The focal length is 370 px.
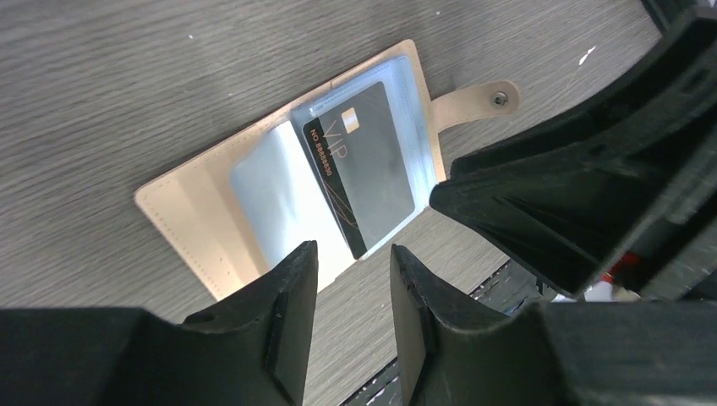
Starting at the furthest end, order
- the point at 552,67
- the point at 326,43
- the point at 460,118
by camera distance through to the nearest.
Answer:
the point at 552,67 → the point at 460,118 → the point at 326,43

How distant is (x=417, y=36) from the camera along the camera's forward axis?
0.678ft

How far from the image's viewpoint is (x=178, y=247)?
6.52 inches

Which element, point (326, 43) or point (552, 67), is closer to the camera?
point (326, 43)

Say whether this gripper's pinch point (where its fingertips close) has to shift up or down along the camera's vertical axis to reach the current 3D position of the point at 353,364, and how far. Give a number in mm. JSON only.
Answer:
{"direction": "down", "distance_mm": 97}

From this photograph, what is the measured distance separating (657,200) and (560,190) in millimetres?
34

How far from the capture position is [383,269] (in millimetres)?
249

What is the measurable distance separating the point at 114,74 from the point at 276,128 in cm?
6.6

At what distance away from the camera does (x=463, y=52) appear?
23.1 cm

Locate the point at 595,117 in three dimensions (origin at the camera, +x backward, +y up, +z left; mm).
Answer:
(-155, 37, -101)

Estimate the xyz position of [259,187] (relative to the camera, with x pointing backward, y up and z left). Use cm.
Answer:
(-17.9, 0.8, 4.9)

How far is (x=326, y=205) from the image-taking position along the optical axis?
0.197 metres

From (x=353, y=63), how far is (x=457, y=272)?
0.193m

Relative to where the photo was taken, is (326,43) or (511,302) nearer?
(326,43)

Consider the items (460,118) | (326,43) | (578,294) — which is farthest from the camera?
(460,118)

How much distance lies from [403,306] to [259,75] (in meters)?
0.121

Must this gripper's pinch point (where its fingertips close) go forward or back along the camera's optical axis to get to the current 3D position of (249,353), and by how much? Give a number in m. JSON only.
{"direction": "back", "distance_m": 0.093}

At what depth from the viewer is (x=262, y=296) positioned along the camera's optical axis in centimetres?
8.9

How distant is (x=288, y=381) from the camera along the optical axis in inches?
3.39

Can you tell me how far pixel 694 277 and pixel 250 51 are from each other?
191mm

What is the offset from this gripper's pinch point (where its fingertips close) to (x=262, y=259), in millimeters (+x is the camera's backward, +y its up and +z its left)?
(-43, -11, 47)

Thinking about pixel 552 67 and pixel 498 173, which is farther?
pixel 552 67

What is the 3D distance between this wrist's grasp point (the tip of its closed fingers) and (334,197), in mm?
49

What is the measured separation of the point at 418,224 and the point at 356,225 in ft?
0.213

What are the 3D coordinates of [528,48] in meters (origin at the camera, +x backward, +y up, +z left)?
(-0.267, 0.114, -0.125)

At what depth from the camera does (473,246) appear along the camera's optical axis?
30.4 cm

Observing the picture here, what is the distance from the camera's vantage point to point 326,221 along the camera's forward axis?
0.665 ft
